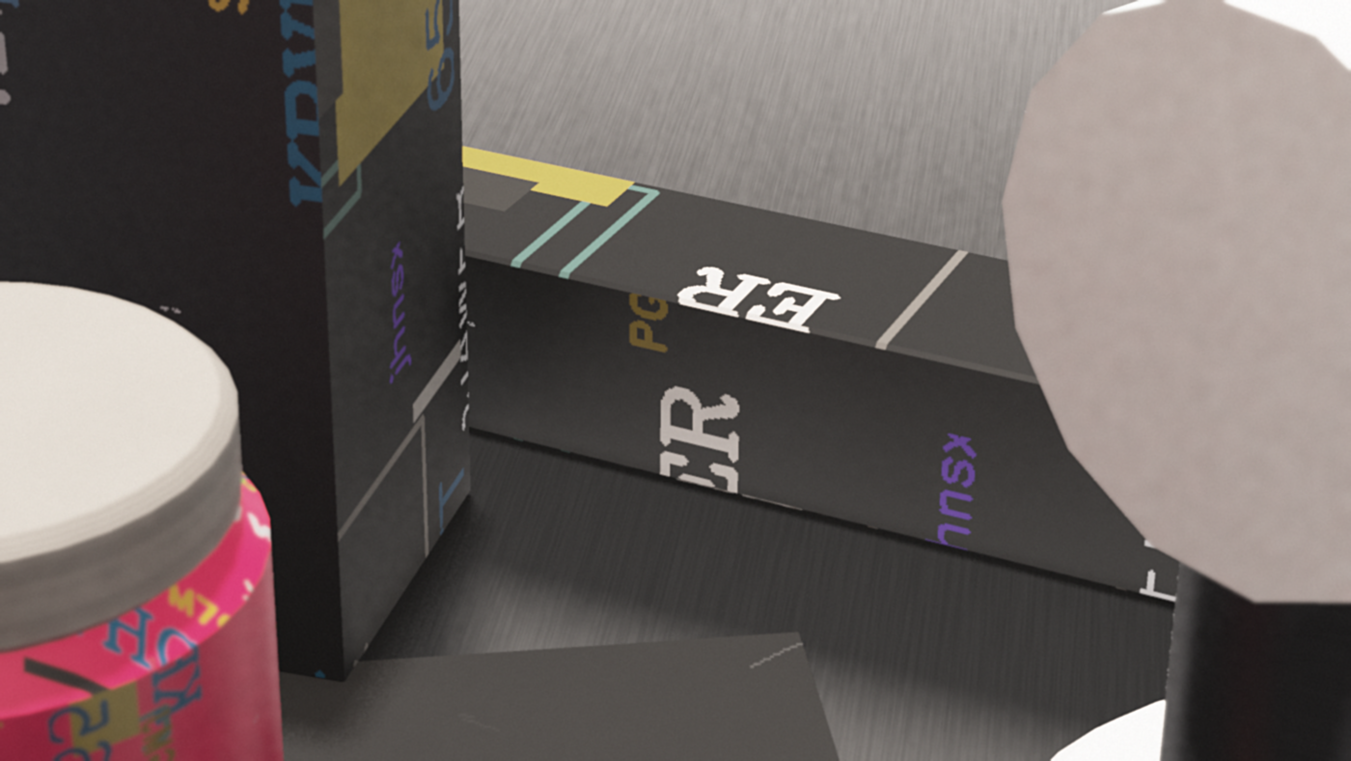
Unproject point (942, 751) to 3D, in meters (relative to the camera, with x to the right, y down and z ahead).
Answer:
(0.043, 0.059, 0.496)

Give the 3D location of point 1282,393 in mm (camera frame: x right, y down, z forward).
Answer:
(67, 1, 345)

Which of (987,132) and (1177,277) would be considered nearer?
(1177,277)

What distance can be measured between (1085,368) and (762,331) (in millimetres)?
182

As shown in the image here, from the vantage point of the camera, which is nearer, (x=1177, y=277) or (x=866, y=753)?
(x=1177, y=277)

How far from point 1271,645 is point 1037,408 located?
15.7cm

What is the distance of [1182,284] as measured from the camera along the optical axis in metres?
0.35

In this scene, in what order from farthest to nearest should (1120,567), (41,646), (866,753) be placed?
1. (1120,567)
2. (866,753)
3. (41,646)

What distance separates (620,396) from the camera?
0.57 m

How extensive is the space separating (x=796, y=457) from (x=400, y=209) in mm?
94

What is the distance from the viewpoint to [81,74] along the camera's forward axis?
469mm

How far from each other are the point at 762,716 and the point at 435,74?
118mm

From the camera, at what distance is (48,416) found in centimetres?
35.9

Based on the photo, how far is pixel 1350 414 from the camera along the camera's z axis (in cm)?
33.8

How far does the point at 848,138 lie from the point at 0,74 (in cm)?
27.4

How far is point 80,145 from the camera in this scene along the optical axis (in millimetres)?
475

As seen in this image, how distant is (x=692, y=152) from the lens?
699 mm

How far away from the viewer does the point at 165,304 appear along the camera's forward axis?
0.48 m

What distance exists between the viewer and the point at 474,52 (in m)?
0.75

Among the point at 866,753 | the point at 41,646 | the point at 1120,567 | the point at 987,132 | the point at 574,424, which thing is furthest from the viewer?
the point at 987,132

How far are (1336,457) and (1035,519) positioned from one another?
0.20m

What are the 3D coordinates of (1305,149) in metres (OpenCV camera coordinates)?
(0.067, -0.025, 0.331)

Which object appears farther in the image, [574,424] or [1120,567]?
[574,424]
